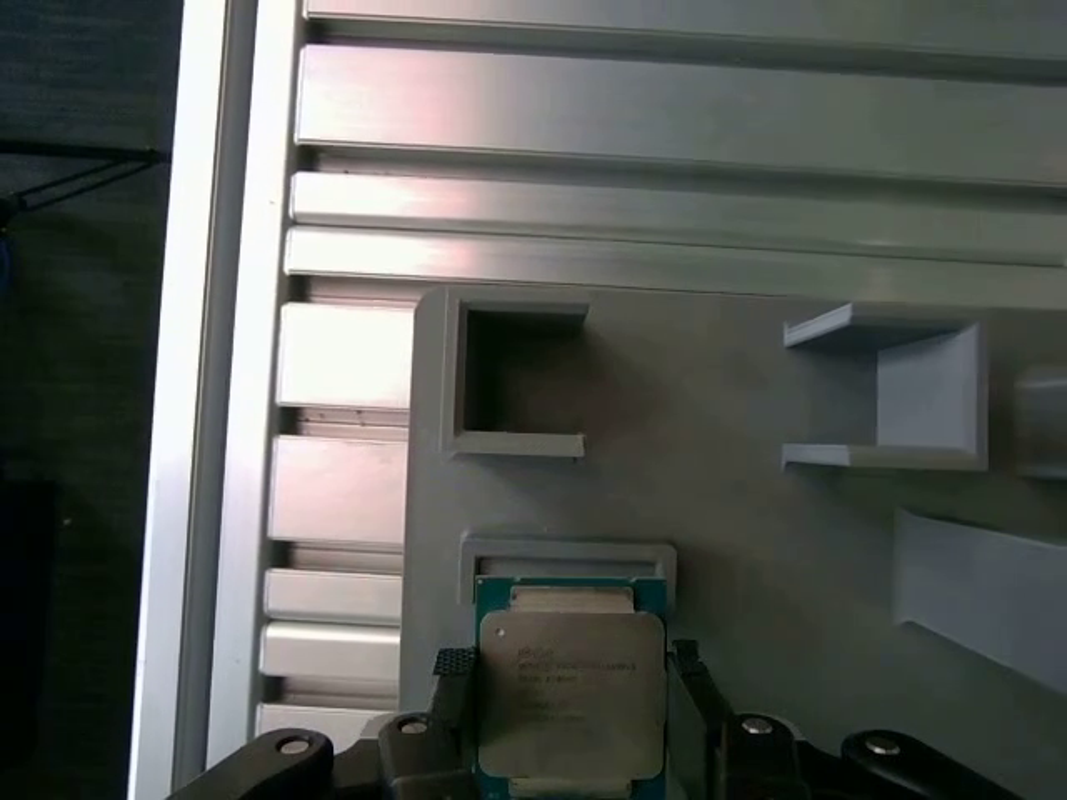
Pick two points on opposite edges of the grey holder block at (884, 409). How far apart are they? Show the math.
Actual size ≈ 3.7 cm
Edges: (883, 467), (887, 307)
Size in pixels = sqrt((887 - 883)^2 + (467 - 307)^2) = 160 px
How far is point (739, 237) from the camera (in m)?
0.200
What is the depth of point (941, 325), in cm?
15.6
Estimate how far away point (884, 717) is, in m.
0.187
